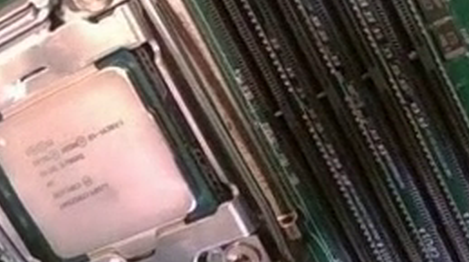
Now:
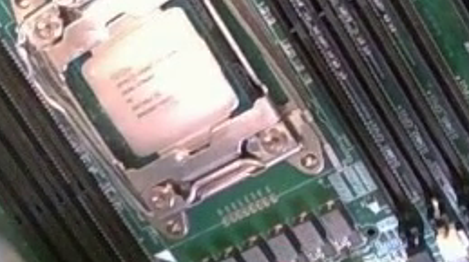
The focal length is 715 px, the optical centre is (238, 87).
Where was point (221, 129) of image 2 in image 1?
[172, 234]
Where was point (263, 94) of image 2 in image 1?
[231, 196]
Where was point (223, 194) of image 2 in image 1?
out of view
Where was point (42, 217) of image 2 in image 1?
out of view
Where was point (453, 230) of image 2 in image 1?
out of view
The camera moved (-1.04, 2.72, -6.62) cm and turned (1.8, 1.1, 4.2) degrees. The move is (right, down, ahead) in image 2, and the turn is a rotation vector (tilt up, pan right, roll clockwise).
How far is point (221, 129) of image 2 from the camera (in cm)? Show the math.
In image 1: (172, 234)
Lens distortion: small
Without the rotation = (172, 234) rotated by (-1.8, -1.1, -4.2) degrees = (170, 263)
Shift in y = 263 - 129 = 134 px
Pixels from centre = 263 - 87 = 176 px
Depth = (focal length * move down - pixels from centre * move ahead) / shift = (715 * 2.72 - 176 * (-6.62)) / 134 = (1944.8 - (-1165.12)) / 134 = 3109.92 / 134 = 23.2 cm
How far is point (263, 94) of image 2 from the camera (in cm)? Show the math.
In image 1: (231, 196)
Lens distortion: small
Without the rotation = (231, 196) rotated by (-1.8, -1.1, -4.2) degrees = (226, 220)
Shift in y = 220 - 94 = 126 px
Pixels from centre = 220 - 87 = 133 px
Depth = (focal length * move down - pixels from centre * move ahead) / shift = (715 * 2.72 - 133 * (-6.62)) / 126 = (1944.8 - (-880.46)) / 126 = 2825.26 / 126 = 22.4 cm
